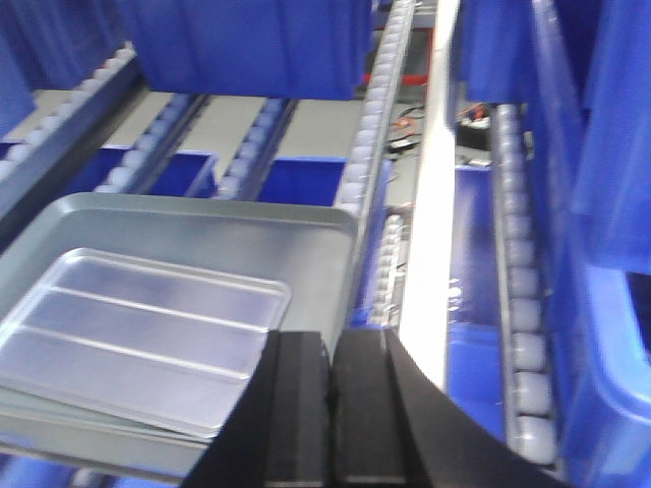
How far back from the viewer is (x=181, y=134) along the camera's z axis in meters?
0.873

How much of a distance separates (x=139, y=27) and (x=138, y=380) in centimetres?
62.4

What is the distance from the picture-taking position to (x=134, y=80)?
0.933 m

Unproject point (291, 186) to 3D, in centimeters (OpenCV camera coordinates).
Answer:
(-8.7, -10.5, 130.1)

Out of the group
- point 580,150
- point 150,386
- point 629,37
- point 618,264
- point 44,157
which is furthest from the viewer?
point 44,157

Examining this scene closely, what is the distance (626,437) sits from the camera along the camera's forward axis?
25.5cm

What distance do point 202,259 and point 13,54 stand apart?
58.5cm

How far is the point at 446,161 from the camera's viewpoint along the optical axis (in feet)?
1.874

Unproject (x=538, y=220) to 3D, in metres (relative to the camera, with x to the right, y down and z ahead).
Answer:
(0.212, -0.007, 0.504)

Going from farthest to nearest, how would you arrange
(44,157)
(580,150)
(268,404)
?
(44,157), (580,150), (268,404)

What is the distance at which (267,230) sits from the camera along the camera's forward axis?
58.2 cm

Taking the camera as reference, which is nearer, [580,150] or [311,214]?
[580,150]

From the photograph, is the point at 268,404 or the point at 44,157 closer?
the point at 268,404

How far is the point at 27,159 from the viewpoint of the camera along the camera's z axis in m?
0.686

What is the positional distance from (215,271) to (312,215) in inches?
5.16

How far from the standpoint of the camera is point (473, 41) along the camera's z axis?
0.683 metres

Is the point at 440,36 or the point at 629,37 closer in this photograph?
the point at 629,37

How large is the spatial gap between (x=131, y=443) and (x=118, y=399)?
0.160 feet

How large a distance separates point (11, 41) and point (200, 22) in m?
0.331

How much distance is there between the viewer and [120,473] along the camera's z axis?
343 millimetres

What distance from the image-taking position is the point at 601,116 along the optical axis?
24.3cm

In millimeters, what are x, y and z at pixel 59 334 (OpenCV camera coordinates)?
(-254, 103, 484)
